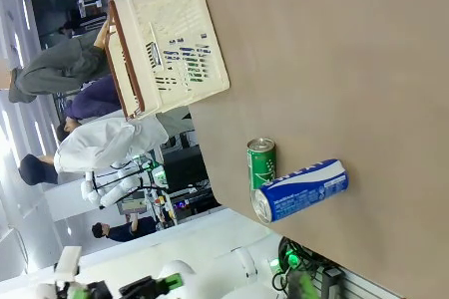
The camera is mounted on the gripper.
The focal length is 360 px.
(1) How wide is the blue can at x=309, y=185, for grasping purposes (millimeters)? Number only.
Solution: 50
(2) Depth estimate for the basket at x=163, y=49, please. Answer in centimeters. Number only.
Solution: 70.9
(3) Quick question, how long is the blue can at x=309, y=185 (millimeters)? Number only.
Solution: 140
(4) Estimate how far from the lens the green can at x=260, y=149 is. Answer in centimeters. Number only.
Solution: 66.4
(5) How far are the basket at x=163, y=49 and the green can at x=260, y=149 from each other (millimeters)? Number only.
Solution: 294
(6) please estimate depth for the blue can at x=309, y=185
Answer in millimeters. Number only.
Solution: 465
